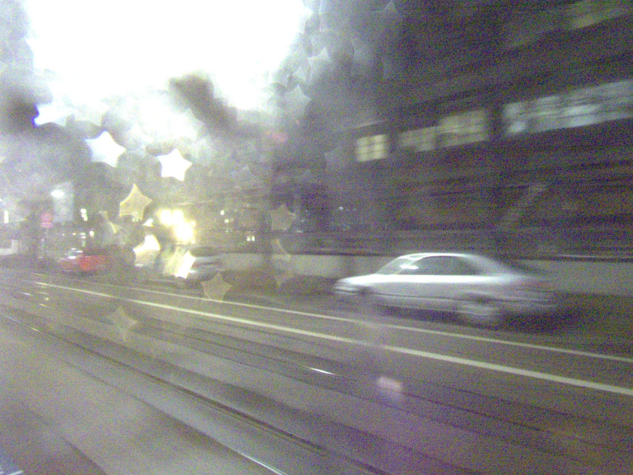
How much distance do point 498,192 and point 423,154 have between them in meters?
4.15

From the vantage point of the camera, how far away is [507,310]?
290 inches

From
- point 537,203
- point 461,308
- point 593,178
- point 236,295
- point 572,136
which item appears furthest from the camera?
point 537,203

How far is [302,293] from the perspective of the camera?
38.6ft

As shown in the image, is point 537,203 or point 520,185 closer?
point 520,185

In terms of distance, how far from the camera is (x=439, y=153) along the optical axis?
2094 centimetres

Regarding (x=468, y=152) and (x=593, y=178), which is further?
(x=468, y=152)

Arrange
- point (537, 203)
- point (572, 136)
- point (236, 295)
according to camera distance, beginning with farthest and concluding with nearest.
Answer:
point (537, 203) → point (572, 136) → point (236, 295)

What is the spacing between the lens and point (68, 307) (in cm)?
937

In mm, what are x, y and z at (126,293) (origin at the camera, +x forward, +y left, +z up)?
(13198, 6329, -1793)

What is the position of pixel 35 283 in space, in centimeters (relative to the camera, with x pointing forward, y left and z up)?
(1598, 1141, -182)

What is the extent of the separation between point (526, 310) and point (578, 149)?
14.8 m

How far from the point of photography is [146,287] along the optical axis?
1529 centimetres

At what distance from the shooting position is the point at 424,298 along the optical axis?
8.37 m

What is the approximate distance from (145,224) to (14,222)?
23.0 m

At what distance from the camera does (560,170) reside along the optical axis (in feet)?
62.6

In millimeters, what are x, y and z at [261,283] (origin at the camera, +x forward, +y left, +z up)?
(11831, 1625, -1315)

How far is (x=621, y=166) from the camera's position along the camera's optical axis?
1764cm

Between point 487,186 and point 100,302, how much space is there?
18.4m

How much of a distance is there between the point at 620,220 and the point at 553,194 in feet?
9.10

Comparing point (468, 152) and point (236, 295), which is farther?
point (468, 152)

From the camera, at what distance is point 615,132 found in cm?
1735

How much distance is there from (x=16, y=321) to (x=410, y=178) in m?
20.0
